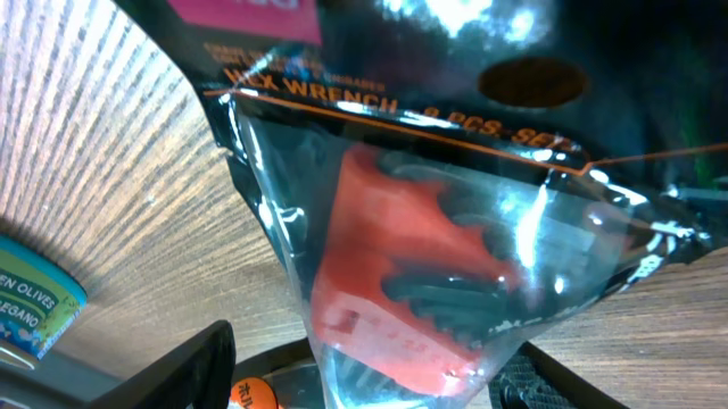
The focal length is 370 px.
If you want to line up with the can at column 41, row 293, is it a left or a right move?
Answer: left
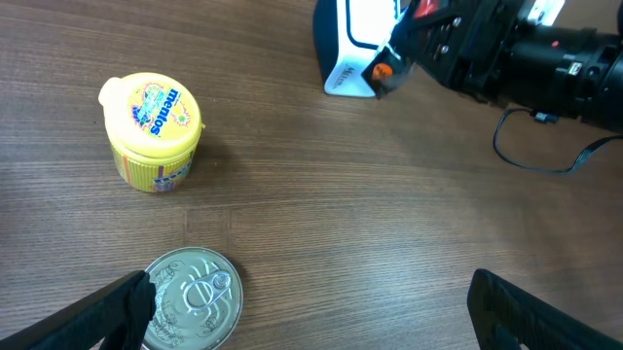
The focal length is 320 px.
If you want to line up with the yellow can at column 152, row 115, is it a left or a right move?
Answer: left
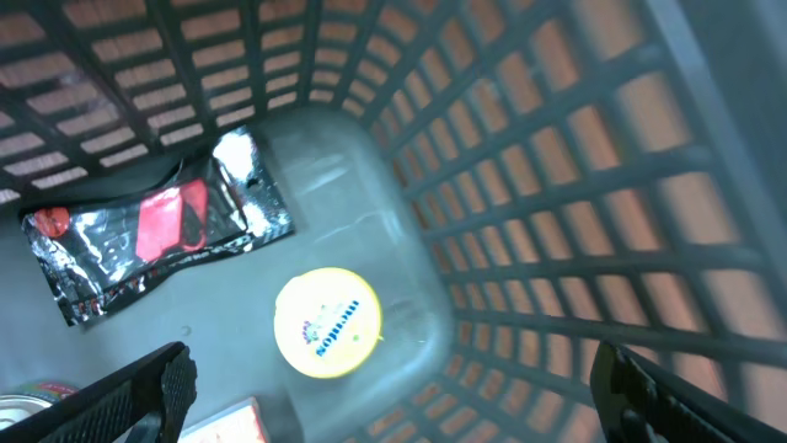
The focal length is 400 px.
If you want to line up with the tin can at column 33, row 395, is it a left or a right move?
Answer: left
